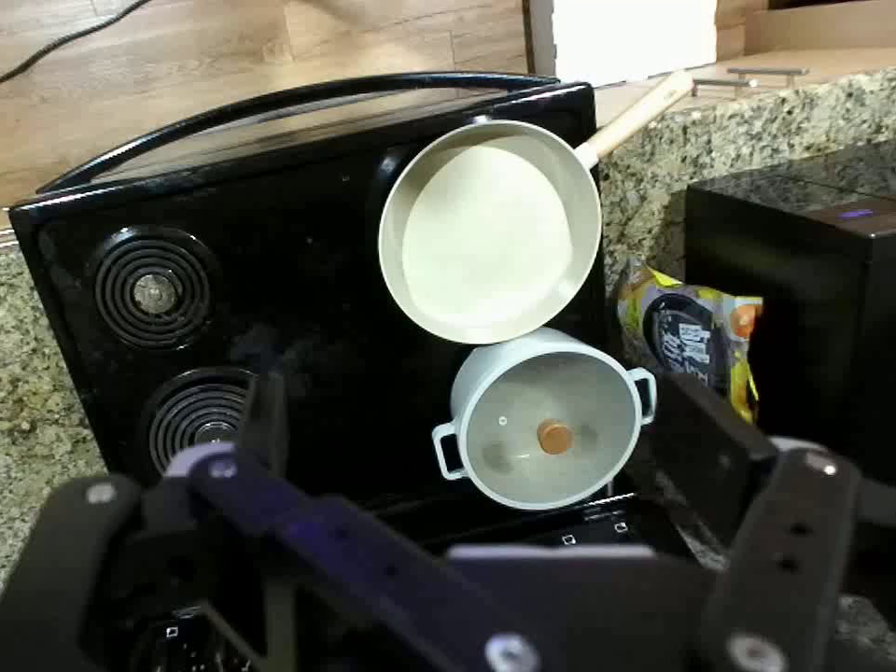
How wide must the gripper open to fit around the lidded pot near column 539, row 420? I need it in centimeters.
around 25.9 centimeters
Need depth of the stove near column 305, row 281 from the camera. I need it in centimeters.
around 91.1 centimeters
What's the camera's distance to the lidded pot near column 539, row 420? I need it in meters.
around 1.010 meters
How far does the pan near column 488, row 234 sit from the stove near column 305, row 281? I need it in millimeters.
around 264 millimeters
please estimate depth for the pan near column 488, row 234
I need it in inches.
around 37.5 inches
